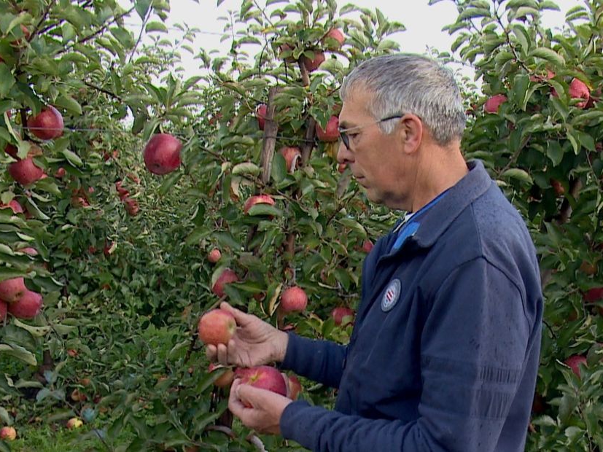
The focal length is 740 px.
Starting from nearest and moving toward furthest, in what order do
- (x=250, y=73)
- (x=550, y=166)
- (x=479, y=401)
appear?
1. (x=479, y=401)
2. (x=250, y=73)
3. (x=550, y=166)

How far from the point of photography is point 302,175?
2.10m

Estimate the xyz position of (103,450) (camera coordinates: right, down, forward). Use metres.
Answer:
(-0.63, 0.71, 2.36)

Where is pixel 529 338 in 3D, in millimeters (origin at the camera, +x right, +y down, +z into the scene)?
(397, 196, 1300)

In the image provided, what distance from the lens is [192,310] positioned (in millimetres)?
2719

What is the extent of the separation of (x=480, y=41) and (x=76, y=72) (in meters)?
1.53

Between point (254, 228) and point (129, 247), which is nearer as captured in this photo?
point (254, 228)

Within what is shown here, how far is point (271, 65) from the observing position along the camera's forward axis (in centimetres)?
235

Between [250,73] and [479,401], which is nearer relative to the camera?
[479,401]

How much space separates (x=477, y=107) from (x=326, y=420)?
6.13ft

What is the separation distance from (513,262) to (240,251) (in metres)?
1.12

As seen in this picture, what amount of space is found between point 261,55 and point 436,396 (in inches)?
49.4

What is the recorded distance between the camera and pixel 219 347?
1.78m

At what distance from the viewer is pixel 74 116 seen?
3.60 meters

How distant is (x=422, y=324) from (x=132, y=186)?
332cm

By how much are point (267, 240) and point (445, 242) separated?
81cm

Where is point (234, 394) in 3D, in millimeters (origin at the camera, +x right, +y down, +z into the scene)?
(-141, 354, 1557)

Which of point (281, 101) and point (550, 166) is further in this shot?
point (550, 166)

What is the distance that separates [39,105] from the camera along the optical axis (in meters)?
1.81

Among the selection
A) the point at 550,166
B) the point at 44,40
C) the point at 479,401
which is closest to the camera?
the point at 479,401

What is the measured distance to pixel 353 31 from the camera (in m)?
2.13

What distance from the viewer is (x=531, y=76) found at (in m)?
2.43

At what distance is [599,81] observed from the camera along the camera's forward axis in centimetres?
252
